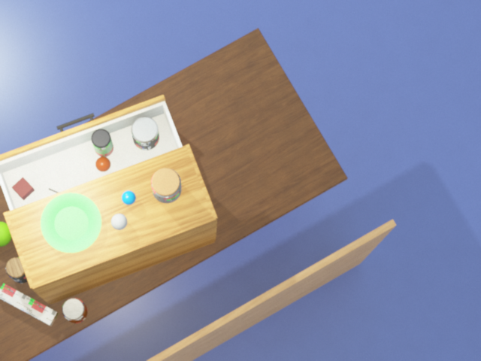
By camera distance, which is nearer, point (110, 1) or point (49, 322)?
point (49, 322)

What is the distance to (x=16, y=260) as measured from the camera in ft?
13.28

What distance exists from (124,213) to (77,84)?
1.34 metres

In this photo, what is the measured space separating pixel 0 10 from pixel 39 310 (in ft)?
4.49

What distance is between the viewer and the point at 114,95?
500.1 centimetres

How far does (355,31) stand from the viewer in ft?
16.62

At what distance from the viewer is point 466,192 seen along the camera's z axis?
4975 millimetres

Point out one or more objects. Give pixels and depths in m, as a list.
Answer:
- box (28, 304): 4.127 m
- ball (103, 164): 3.889 m

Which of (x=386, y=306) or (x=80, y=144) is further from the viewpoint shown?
(x=386, y=306)

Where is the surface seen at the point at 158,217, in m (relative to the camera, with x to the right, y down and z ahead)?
(-0.218, 0.099, 3.764)

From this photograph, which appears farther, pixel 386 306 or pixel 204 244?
pixel 386 306

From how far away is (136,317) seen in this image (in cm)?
486.6

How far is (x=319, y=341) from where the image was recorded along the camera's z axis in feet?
15.98

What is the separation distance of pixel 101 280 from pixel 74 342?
0.83 m

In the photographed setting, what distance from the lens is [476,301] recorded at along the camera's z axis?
490.9 cm

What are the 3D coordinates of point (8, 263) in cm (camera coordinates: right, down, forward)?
(-66.0, 23.6, 404.4)

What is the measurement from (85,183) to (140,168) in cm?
15.1

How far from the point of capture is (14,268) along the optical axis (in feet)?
13.26
